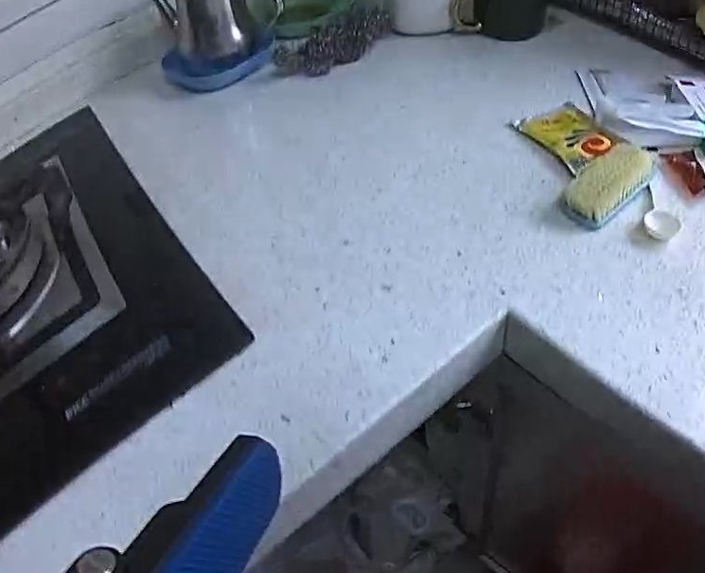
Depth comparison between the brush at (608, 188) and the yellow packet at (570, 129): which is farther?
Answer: the yellow packet
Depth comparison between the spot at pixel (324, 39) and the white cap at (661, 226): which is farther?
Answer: the spot at pixel (324, 39)
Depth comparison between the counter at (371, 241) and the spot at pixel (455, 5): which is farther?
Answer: the spot at pixel (455, 5)
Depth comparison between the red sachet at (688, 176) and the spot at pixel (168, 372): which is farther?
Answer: the red sachet at (688, 176)
